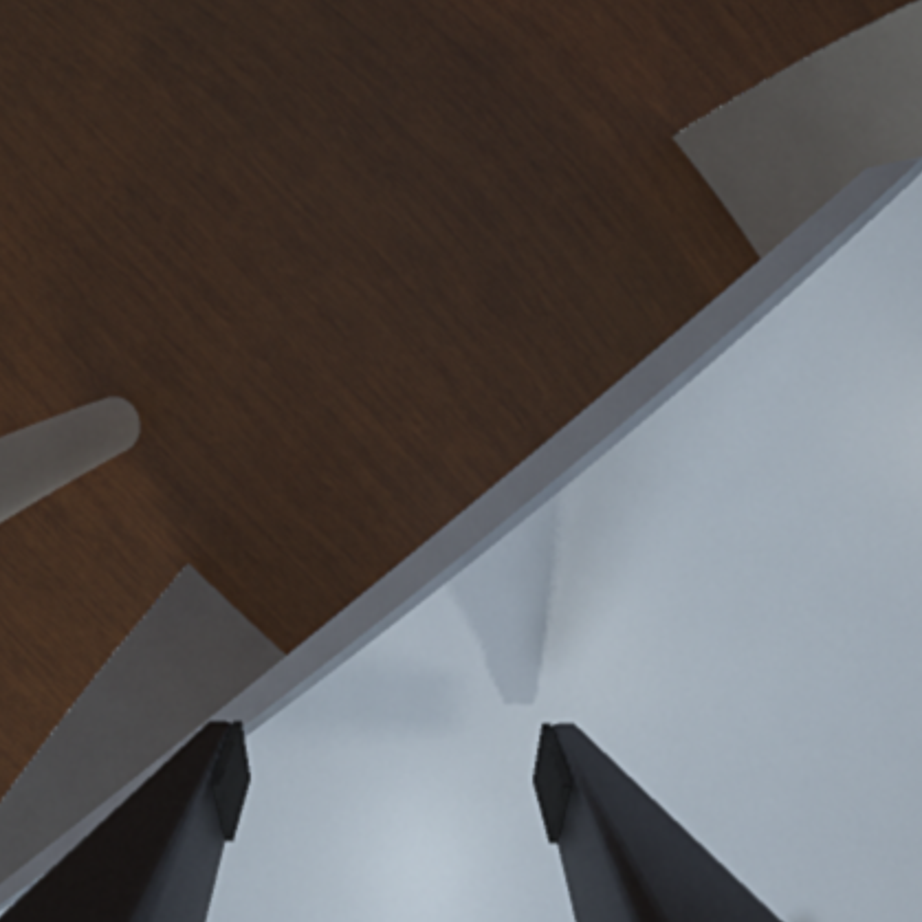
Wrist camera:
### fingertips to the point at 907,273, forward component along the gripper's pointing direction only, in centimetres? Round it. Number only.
1

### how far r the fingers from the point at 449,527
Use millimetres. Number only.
59

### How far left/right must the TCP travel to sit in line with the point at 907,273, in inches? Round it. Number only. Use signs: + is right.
5

